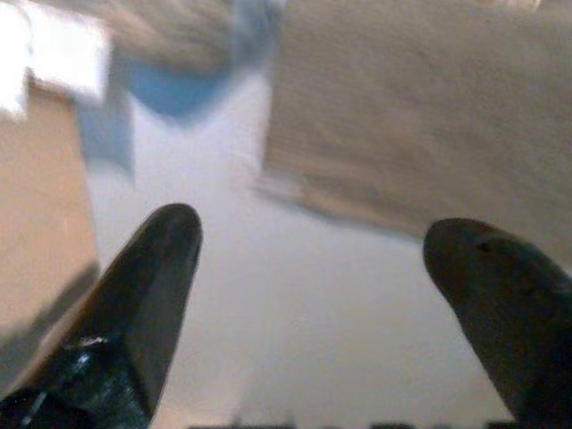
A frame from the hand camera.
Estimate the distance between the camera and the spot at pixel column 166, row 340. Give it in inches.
3.0
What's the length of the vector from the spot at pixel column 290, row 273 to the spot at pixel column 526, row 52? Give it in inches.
11.7
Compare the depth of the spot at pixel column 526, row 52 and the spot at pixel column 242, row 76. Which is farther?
spot at pixel column 242, row 76
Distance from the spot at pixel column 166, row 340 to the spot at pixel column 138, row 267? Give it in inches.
0.7
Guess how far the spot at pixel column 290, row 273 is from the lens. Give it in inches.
16.4
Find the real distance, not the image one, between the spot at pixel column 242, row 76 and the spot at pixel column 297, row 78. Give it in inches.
1.8
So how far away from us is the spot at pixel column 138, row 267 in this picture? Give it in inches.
2.7
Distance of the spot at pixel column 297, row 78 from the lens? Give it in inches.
10.9
